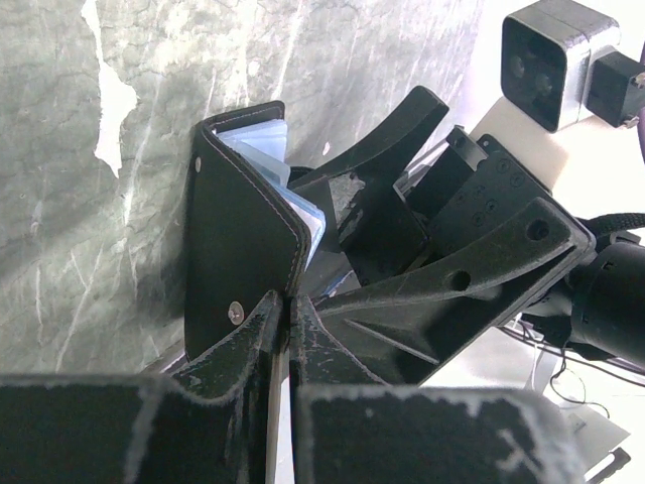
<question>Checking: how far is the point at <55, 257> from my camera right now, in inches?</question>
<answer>Close to 6 inches.</answer>
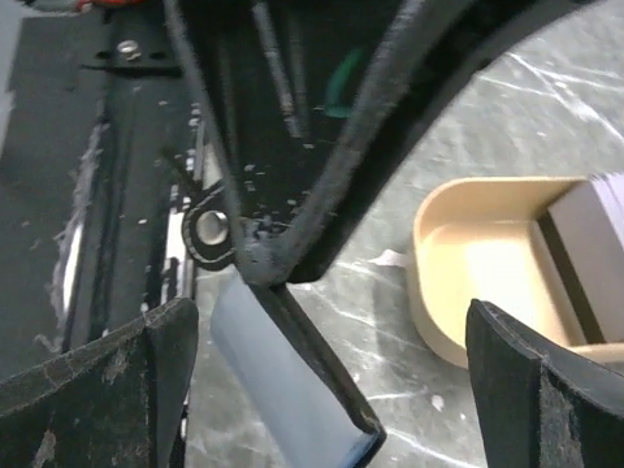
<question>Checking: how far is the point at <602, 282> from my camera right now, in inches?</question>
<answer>Close to 12 inches.</answer>
